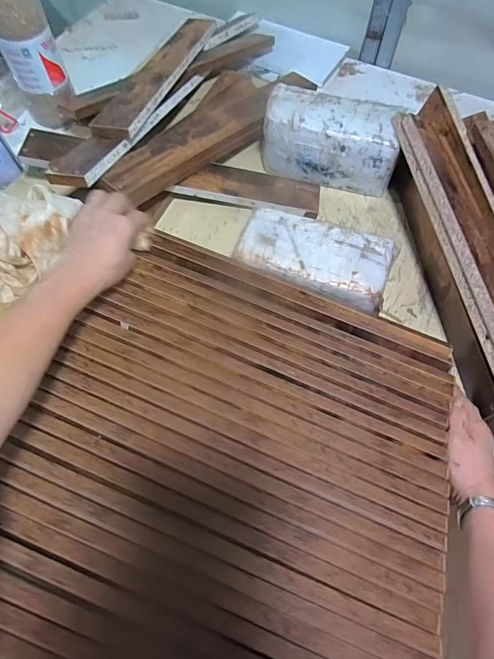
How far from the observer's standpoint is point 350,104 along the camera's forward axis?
0.609 meters

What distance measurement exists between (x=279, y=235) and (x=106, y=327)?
25.7 centimetres

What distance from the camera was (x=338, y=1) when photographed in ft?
2.890

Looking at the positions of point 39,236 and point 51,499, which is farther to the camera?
point 39,236

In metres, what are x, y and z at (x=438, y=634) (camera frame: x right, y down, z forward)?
(0.167, 0.265, 0.325)

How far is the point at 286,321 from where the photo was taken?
1.547ft

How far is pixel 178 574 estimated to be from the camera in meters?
0.339

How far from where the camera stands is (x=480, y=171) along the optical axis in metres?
0.519

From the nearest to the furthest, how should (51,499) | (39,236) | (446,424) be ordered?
(51,499), (446,424), (39,236)

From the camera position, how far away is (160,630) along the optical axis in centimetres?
31.9

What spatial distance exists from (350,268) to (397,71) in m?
0.650

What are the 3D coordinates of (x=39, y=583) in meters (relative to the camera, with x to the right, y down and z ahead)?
(-0.184, 0.226, 0.337)

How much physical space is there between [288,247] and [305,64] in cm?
57.4

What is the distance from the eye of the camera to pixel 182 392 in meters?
0.421

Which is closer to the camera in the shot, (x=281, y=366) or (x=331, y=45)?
(x=281, y=366)

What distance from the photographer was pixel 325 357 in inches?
17.71

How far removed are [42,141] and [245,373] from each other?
49.2 centimetres

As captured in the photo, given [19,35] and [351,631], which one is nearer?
[351,631]

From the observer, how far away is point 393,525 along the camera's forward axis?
365 mm

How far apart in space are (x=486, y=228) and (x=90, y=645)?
61.5cm

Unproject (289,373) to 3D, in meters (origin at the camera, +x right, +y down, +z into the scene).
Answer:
(0.048, 0.051, 0.437)

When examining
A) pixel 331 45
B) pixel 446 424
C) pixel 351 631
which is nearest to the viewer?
pixel 351 631

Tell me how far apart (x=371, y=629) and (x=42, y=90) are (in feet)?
2.936
